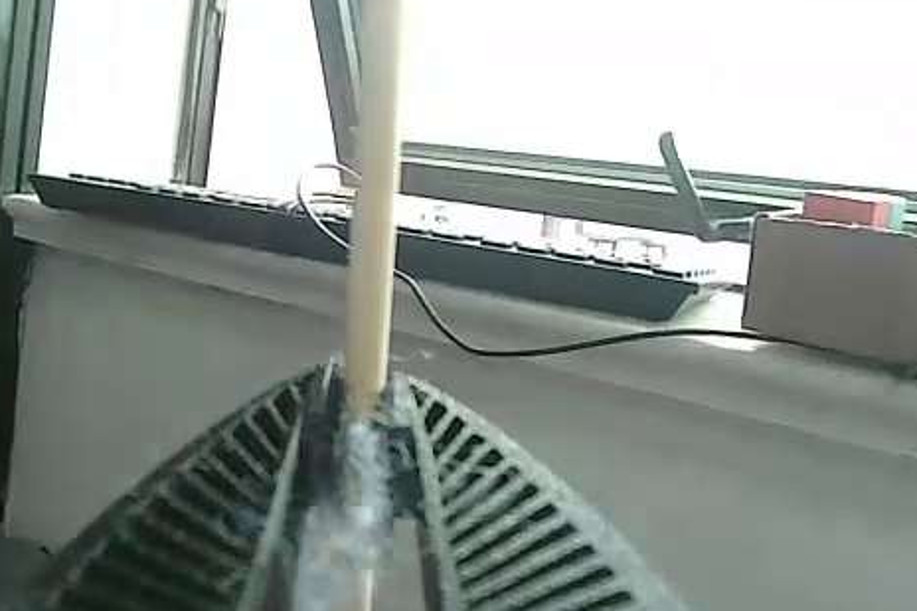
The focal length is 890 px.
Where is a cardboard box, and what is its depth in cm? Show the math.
Location: (864, 291)
Opposite edges: (881, 357), (899, 232)
Size in pixels = √((899 − 881)² + (357 − 232)²) = 126 px
Physical size ≈ 4.9 cm
Distance from the camera = focal length × physical size ÷ size in pixels = 890 × 4.9 ÷ 126 = 34.6 cm
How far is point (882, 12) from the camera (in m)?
0.676
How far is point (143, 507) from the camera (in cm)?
9.5
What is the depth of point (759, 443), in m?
0.398
